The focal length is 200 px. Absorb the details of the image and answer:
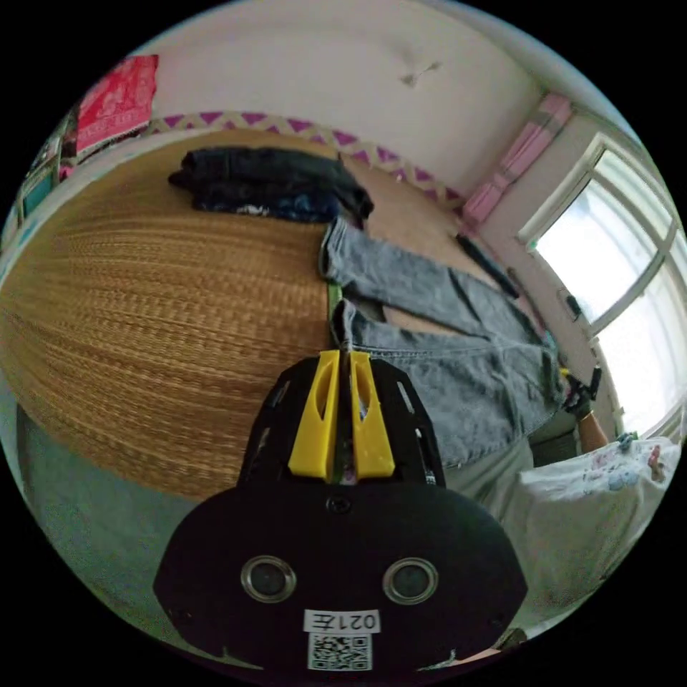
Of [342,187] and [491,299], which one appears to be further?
[491,299]

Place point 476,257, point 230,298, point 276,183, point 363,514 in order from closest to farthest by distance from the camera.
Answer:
point 363,514 → point 230,298 → point 276,183 → point 476,257

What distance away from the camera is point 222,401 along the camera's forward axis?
14.6 cm

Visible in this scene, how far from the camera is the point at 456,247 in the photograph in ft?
2.508

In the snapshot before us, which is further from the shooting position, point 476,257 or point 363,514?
point 476,257

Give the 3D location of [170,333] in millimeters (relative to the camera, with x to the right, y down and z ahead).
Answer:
(-171, -15, 150)

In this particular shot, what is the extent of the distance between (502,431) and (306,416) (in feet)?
1.375

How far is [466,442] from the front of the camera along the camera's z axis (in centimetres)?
26.6

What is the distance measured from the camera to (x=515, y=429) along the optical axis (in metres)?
0.329

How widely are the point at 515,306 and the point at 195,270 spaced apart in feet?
3.503

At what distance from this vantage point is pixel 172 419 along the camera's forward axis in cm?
11.9

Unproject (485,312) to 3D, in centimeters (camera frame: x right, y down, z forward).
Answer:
(40.5, -10.8, 50.9)

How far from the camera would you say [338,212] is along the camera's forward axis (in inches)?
13.48

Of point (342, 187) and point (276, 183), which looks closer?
point (276, 183)

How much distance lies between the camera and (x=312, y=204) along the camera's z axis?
32.2 cm

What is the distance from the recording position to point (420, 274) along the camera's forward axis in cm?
43.0

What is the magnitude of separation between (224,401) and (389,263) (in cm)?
37.6

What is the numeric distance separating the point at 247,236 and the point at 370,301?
219 millimetres

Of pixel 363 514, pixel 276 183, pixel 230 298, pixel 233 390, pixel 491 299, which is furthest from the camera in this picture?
pixel 491 299

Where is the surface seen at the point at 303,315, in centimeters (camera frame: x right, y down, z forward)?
(-5.2, -3.8, 22.6)

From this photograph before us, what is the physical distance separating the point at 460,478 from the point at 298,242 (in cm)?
44.7

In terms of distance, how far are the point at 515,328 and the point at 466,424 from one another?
0.566 metres

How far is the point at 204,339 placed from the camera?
163 millimetres
